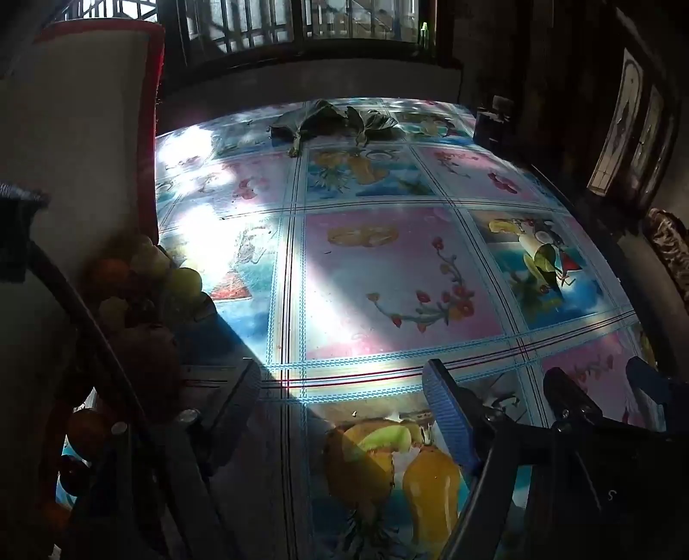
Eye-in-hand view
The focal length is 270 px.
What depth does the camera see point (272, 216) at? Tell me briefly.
Maybe 218 millimetres.
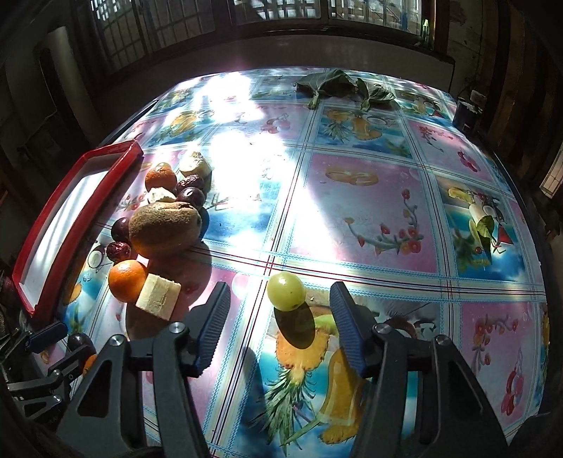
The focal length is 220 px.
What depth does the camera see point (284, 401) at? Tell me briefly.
Maybe 102 millimetres.
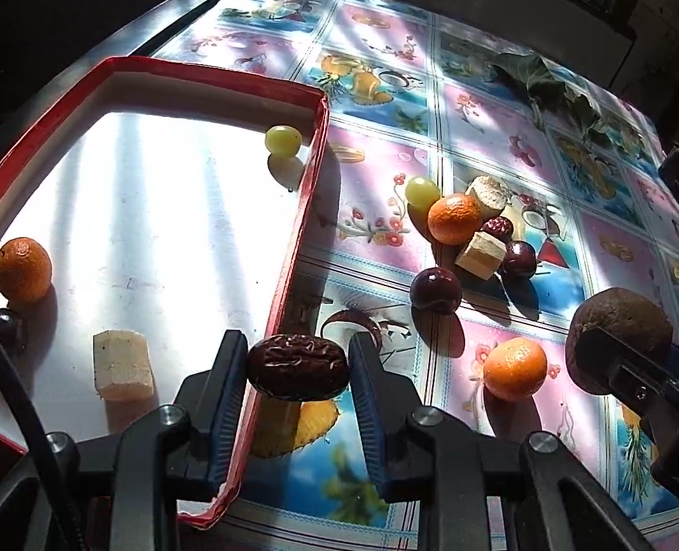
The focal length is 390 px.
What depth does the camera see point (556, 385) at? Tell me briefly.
Maybe 222 millimetres.
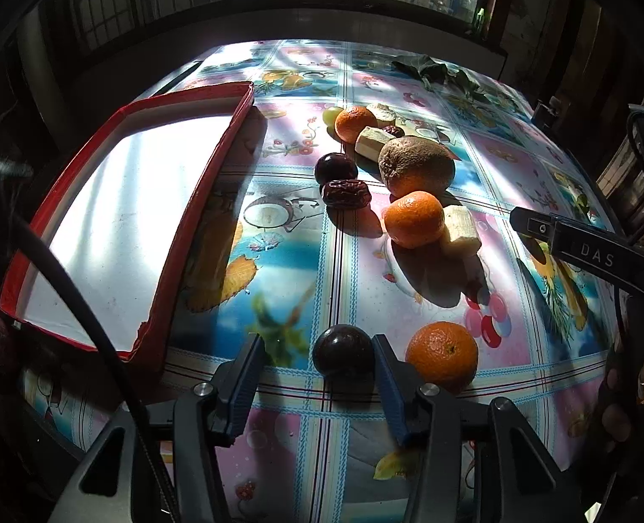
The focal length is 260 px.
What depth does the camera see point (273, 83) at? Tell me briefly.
Maybe 303 millimetres.
